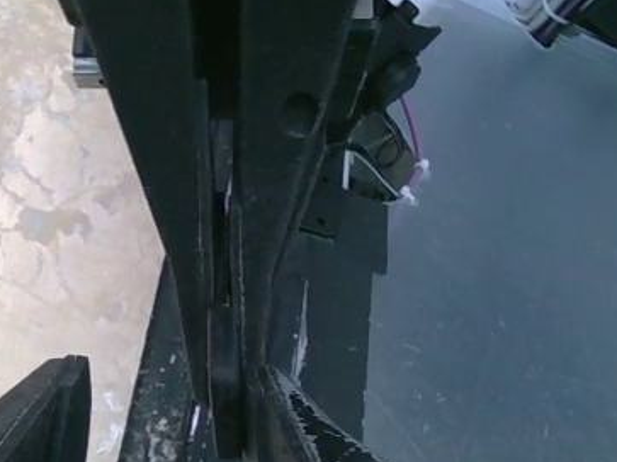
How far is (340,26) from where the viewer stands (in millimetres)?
133

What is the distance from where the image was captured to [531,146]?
28.06 inches

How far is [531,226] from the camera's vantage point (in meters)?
0.66

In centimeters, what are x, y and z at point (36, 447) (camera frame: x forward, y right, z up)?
(9.6, -3.7, -3.0)

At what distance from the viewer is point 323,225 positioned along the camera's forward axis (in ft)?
1.79

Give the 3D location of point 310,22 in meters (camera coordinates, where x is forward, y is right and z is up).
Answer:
(0.131, 0.000, 0.037)

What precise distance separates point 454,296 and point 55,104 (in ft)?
1.07

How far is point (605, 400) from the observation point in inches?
23.15

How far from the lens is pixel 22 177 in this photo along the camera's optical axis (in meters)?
0.46

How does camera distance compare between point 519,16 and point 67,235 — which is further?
point 519,16

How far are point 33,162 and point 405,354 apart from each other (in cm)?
28.7

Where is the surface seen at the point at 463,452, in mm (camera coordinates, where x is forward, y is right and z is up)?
(503, 101, -148)

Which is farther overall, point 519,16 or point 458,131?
point 519,16

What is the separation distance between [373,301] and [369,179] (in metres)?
0.10

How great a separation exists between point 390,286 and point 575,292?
0.591ft

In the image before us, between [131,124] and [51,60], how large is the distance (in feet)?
1.38

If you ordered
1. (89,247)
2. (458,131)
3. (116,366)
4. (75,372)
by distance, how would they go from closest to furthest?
(75,372) < (116,366) < (89,247) < (458,131)

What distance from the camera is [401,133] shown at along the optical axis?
2.088 ft

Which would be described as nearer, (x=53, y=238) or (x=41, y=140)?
(x=53, y=238)

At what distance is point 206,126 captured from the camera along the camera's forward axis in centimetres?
14.9

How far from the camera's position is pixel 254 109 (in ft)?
0.48

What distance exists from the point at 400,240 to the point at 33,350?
11.44 inches

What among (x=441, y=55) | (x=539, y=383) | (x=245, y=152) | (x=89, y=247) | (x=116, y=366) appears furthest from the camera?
(x=441, y=55)
